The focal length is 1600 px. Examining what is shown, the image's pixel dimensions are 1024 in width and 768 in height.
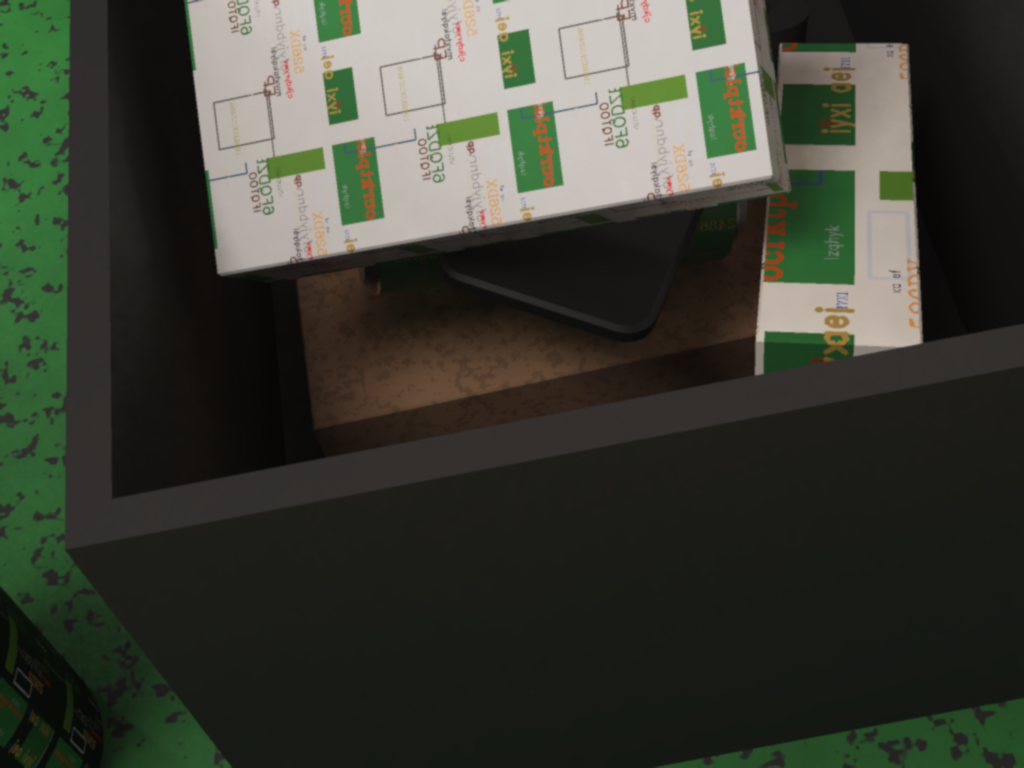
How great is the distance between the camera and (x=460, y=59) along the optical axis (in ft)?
1.55

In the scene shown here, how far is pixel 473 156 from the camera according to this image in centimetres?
47.0

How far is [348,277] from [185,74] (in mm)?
95

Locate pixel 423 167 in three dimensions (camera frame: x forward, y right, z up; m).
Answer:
(0.475, -0.026, 0.064)

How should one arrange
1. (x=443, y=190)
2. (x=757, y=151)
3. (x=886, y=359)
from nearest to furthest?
(x=886, y=359) → (x=757, y=151) → (x=443, y=190)

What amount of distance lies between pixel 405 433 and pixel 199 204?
11.0 cm

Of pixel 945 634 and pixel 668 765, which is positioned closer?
pixel 945 634

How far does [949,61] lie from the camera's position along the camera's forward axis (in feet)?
1.94

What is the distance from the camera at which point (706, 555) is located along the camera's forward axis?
1.421 ft

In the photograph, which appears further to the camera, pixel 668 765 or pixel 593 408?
pixel 668 765

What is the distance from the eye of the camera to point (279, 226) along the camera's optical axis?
48.9cm

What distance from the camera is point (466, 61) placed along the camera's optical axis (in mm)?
471

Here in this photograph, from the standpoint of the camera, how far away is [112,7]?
490 mm

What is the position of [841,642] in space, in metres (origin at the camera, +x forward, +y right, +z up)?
(0.495, 0.102, -0.080)

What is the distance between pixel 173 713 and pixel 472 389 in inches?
6.51

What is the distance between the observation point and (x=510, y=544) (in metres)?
0.41

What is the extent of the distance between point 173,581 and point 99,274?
0.282ft
